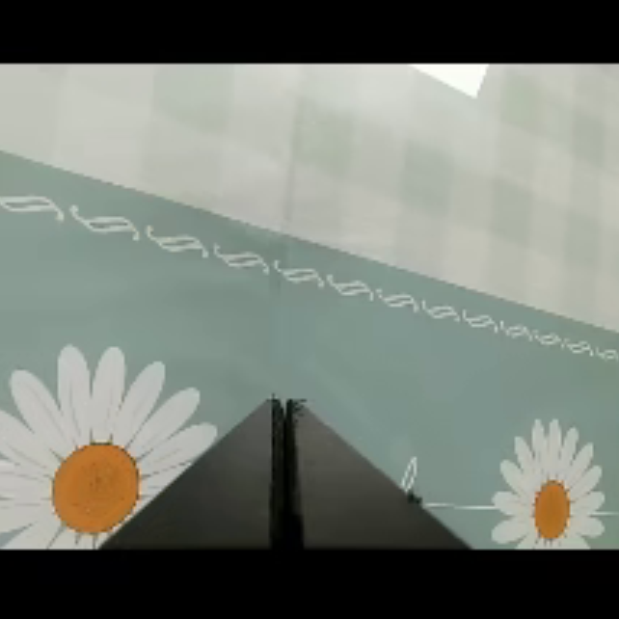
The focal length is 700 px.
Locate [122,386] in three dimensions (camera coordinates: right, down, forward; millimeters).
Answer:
(-81, 33, 301)

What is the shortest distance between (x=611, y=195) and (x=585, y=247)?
5.4cm

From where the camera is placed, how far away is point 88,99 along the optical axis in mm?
303

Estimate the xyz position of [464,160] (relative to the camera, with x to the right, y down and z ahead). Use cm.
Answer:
(9.7, -9.3, 43.9)

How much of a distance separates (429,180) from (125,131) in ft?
0.62

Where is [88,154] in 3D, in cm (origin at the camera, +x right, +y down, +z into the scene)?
(-9.6, -6.7, 30.1)

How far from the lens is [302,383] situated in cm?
35.7

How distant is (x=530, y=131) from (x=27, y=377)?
1.194 feet

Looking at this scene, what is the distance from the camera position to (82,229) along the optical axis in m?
0.30

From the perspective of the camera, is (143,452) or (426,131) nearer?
(143,452)

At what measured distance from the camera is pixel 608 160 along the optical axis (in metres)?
0.53

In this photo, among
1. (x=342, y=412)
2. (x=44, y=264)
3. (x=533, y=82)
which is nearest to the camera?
(x=44, y=264)

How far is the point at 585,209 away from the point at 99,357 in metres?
0.37

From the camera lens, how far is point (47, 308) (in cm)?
28.5

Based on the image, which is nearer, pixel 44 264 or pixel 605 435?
pixel 44 264

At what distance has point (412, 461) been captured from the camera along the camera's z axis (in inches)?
15.64

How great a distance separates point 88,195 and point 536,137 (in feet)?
1.04

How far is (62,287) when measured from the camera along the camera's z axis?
0.951ft

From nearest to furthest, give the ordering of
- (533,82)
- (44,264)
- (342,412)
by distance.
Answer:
(44,264)
(342,412)
(533,82)

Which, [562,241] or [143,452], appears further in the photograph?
[562,241]

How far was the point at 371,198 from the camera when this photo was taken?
393 mm

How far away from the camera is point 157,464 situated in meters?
0.31

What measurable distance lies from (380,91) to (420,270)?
0.348 ft
